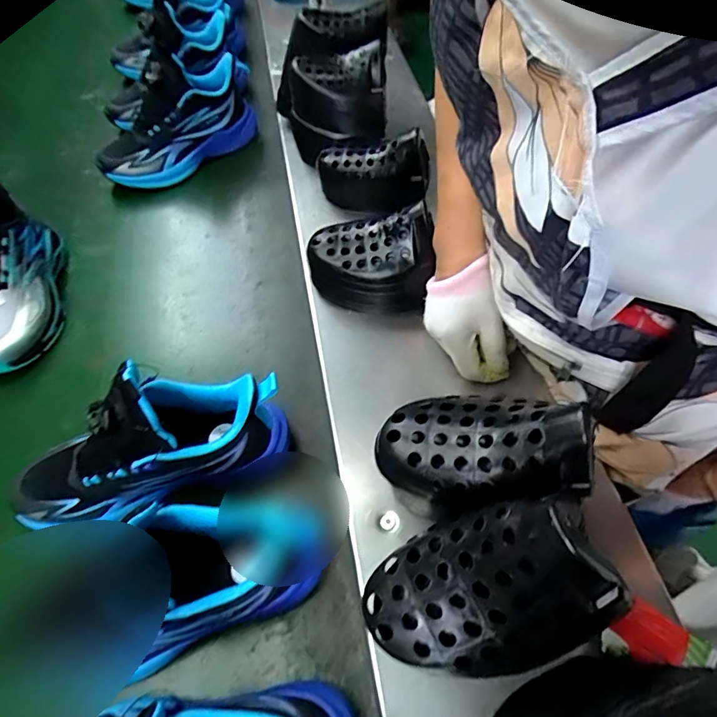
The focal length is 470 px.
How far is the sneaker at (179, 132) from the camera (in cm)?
68.6
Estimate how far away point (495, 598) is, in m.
0.216
